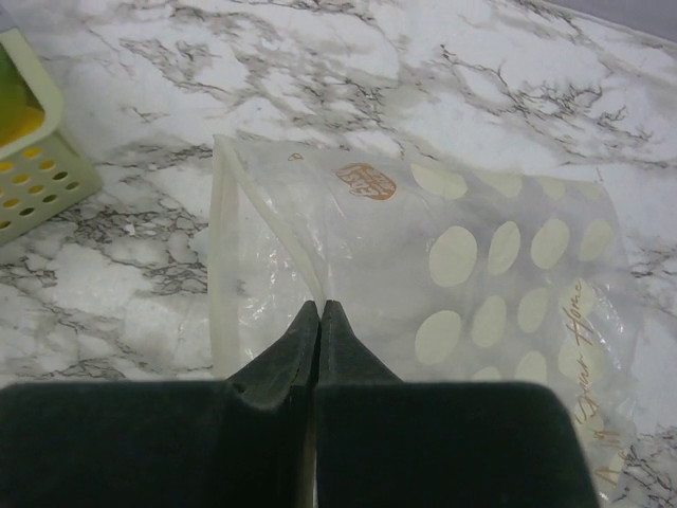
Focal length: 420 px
Operator: how far past the spot at (48, 139) is the spot at (643, 80), depth-wise
I need it in m. Number only.
Robot: 0.160
Operator: depth from camera for the spot at (639, 260)
I need it in m. Number only.
Robot: 0.325
Operator: What is the true 3D distance from the spot at (48, 139) to the spot at (643, 80) (m)? Number only.
Robot: 0.465
Operator: What's the distance to the spot at (508, 32) from the camera position (m)? Number only.
Robot: 0.365
Operator: Depth estimate for the spot at (582, 157), please. I need it in m. Number only.
Robot: 0.342
